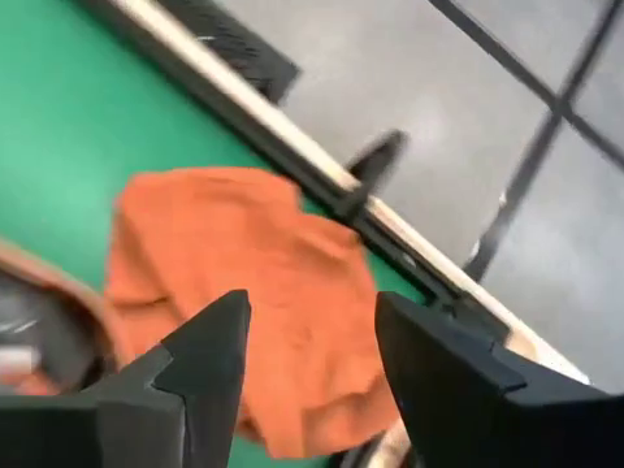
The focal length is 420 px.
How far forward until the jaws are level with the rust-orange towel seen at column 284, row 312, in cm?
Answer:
About 19.6 cm along the axis.
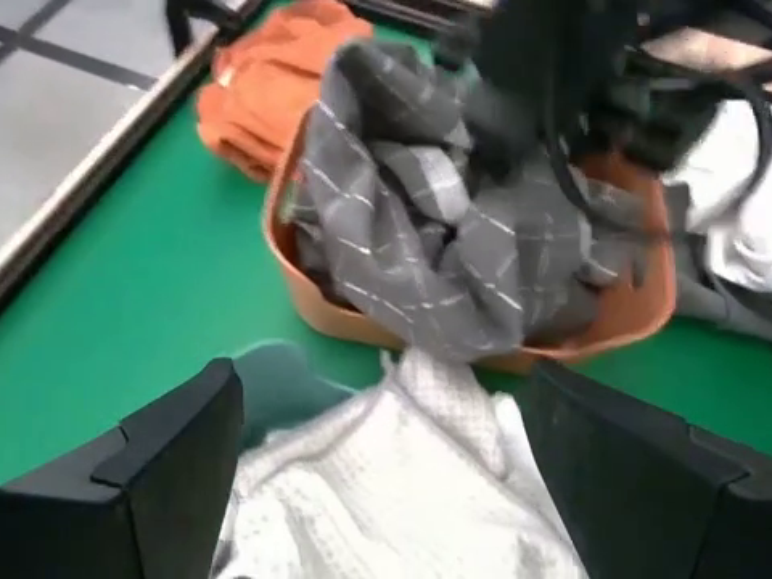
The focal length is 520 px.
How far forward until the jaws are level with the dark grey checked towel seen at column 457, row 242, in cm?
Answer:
About 21.0 cm along the axis.
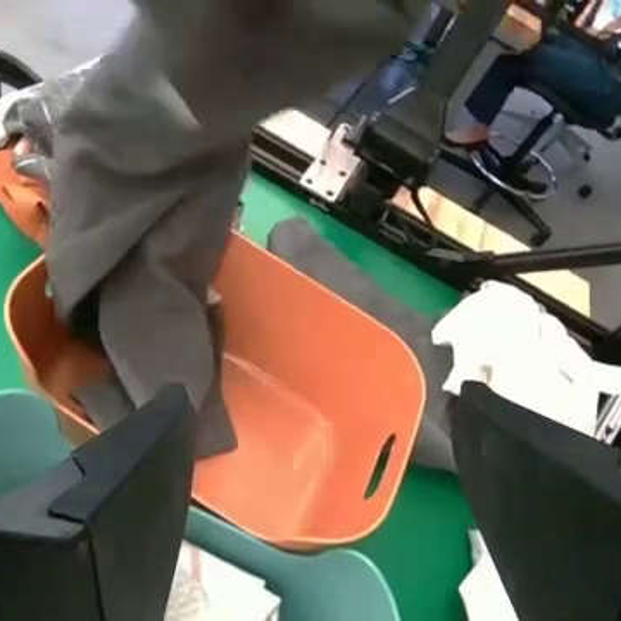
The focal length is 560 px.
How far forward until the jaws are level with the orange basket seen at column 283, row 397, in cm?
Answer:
About 36.7 cm along the axis.
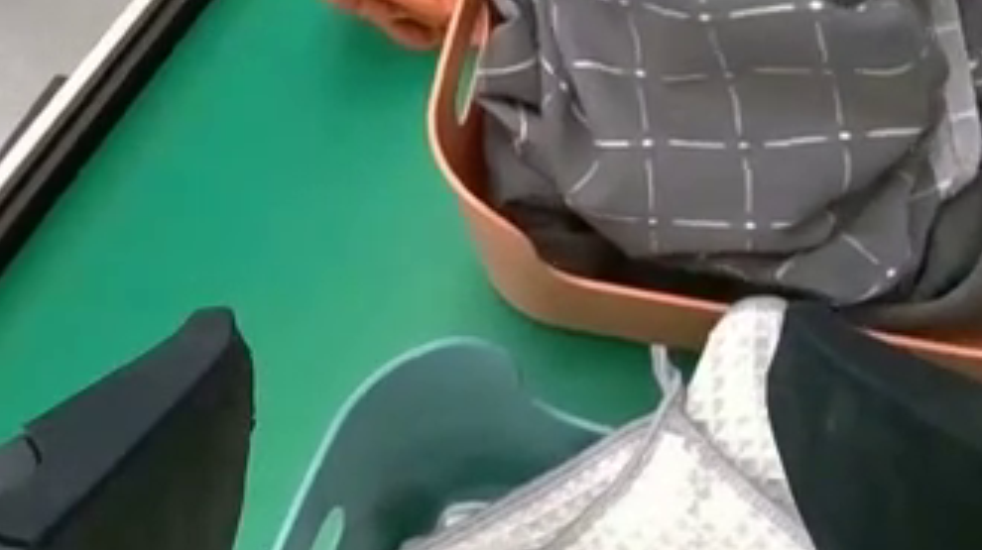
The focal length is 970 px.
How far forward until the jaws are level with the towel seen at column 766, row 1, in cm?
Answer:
About 27.6 cm along the axis.
